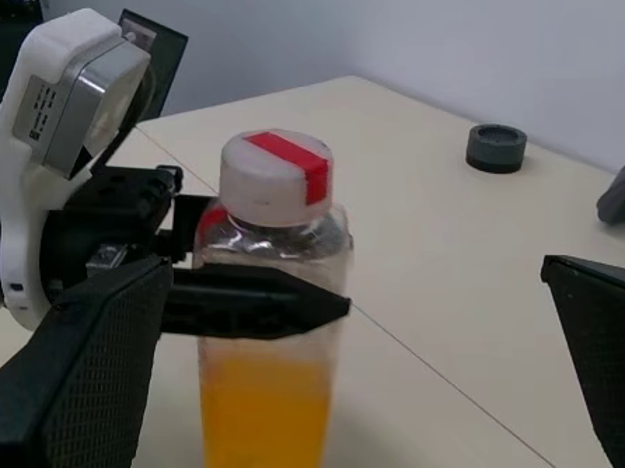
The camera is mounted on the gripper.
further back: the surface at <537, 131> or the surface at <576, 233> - the surface at <537, 131>
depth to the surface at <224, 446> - 24.3 cm
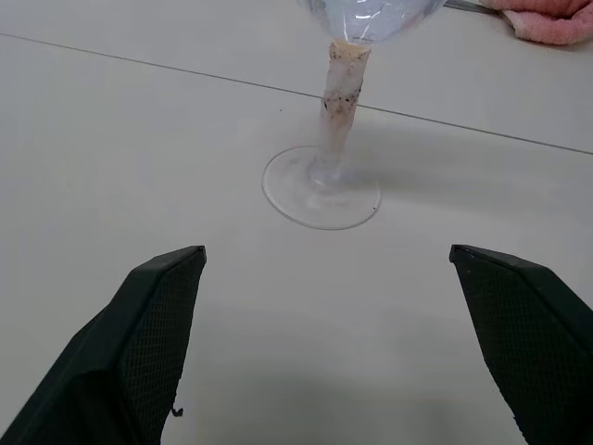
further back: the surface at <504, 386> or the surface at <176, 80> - the surface at <176, 80>
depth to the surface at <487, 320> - 8.6 cm
